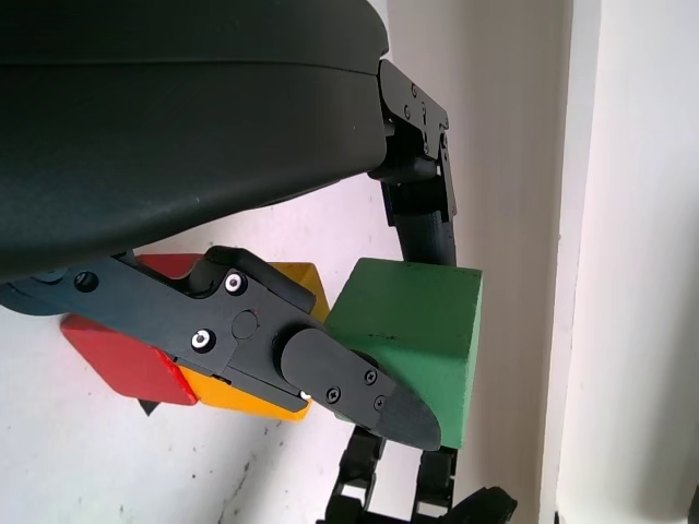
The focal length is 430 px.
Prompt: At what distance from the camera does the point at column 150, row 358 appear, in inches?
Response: I'd say 6.8 in.

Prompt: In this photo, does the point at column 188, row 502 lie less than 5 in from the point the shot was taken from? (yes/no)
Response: No.

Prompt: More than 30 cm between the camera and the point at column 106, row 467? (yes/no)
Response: No.

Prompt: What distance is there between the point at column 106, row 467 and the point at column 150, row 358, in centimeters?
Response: About 7.4 cm apart.

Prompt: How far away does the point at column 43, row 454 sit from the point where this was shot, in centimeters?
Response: The point at column 43, row 454 sits about 17.5 cm away.

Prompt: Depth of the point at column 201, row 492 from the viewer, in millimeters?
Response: Depth: 264 mm.

